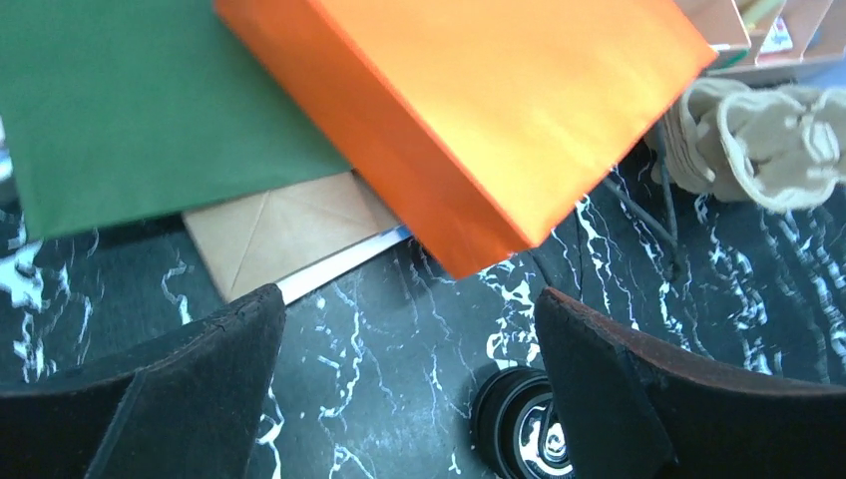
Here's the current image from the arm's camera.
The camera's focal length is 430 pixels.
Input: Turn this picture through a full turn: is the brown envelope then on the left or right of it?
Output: left
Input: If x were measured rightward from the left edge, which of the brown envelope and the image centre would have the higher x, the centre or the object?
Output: the centre
